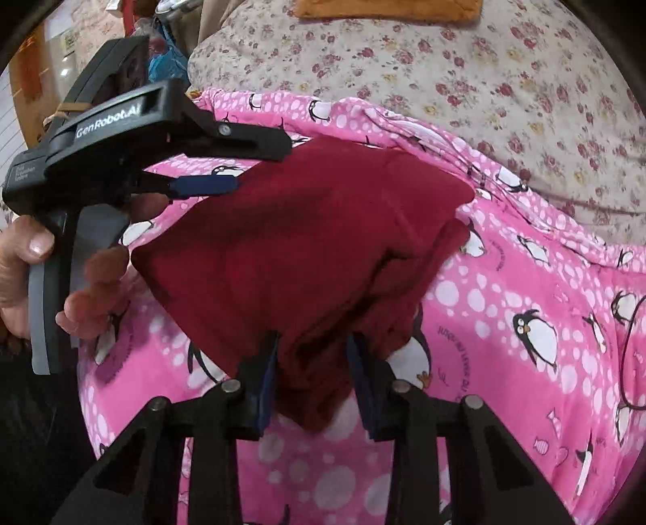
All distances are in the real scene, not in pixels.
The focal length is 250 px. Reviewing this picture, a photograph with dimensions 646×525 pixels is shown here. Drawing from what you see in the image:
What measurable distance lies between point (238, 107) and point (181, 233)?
18.80 inches

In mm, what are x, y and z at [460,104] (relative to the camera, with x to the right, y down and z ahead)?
(222, -255, 253)

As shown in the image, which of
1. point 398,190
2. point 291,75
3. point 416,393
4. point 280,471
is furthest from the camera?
point 291,75

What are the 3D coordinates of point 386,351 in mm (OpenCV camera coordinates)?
(39, 40, 122)

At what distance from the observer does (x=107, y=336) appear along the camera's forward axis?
14.7 centimetres

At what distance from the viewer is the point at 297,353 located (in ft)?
0.327

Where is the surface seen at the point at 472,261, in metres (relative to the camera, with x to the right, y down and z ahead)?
(0.134, -0.012, 0.175)

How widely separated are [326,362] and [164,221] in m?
0.224

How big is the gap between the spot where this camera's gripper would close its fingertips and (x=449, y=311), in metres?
0.091

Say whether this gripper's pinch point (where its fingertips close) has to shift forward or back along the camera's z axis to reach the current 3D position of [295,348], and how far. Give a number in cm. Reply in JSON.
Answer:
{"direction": "back", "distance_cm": 3.1}

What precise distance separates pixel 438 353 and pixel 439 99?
0.365 m

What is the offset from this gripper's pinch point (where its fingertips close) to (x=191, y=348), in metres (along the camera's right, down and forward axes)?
(-0.074, 0.008, 0.003)

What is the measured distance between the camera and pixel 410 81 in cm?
28.7

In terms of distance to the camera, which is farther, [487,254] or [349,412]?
[487,254]

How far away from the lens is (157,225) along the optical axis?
220 mm

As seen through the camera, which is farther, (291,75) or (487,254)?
(291,75)

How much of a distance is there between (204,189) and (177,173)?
0.672ft

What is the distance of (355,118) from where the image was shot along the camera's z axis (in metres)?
0.326

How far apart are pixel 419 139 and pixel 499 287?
0.231m

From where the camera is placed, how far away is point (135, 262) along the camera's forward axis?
0.512 ft

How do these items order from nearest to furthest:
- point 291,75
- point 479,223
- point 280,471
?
point 280,471 < point 479,223 < point 291,75

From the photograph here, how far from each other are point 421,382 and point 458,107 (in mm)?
373

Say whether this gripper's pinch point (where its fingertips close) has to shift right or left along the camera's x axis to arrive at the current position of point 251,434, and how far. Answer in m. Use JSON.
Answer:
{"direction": "left", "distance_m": 0.019}

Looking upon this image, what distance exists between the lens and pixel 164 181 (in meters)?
0.150

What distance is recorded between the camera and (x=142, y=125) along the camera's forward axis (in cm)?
6.4

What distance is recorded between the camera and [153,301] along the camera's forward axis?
0.532ft

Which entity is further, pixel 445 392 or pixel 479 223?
pixel 479 223
